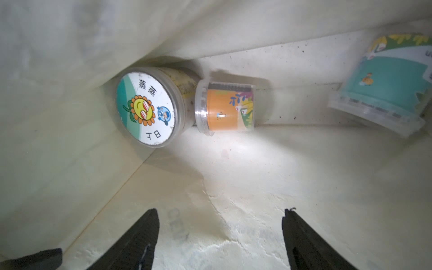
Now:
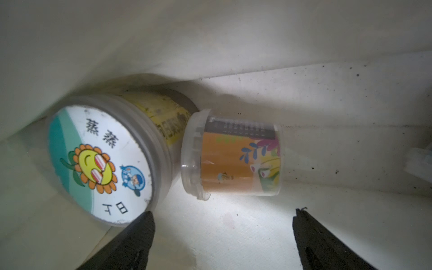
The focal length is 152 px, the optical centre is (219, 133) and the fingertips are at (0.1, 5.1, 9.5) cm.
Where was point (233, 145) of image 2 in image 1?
[225, 95]
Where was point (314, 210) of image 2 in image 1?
[280, 142]
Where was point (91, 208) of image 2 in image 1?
[139, 136]
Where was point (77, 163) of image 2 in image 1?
[133, 107]
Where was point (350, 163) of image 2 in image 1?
[303, 111]
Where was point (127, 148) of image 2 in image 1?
[161, 96]
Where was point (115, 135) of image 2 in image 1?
[155, 88]
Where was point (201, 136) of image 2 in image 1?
[206, 91]
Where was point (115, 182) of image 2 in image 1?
[154, 118]
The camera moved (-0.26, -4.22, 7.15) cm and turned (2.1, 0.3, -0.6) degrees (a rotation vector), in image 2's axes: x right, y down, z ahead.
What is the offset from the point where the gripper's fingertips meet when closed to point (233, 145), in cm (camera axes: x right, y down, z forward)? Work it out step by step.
Same point in image 1: (225, 95)
Lens distortion: small, but non-square pixels can throw off triangulation
Depth ~ 10.0 cm
Right of the camera = (x - centre x) * depth / focal length = (233 - 219) * 10.0 / 152 = 0.9 cm
Down from the camera = (y - centre y) * depth / focal length = (145 - 133) * 10.0 / 152 = 0.8 cm
From the fingertips = (right, down, depth) - fingertips = (0.9, 0.8, 10.0) - (0.1, 5.1, 9.5) = (0.8, -4.3, 0.5) cm
If I closed now, would that point be between the fingertips? no
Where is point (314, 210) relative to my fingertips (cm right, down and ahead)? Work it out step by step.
Same point in image 1: (280, 142)
Lens distortion: small
Corrected for the turn = (280, 142) rotated by (-2.1, -0.3, 0.6) degrees = (279, 148)
Disparity in y = 148 - 210 = -62 px
Pixels from centre = 148 - 133 = 15 px
Depth = (focal length * move down - pixels from centre * move ahead) / disparity = (152 * (-4.22) - 15 * 7.15) / (-62) = (-641.44 - 107.25) / (-62) = -748.69 / (-62) = 12.1 cm
Right of the camera ~ 7.6 cm
Down from the camera ~ 5.7 cm
From the fingertips = (right, down, depth) - fingertips = (7.6, 5.7, 12.1) - (0.1, 5.1, 9.5) = (7.5, 0.6, 2.6) cm
If I closed now, would that point be between the fingertips? no
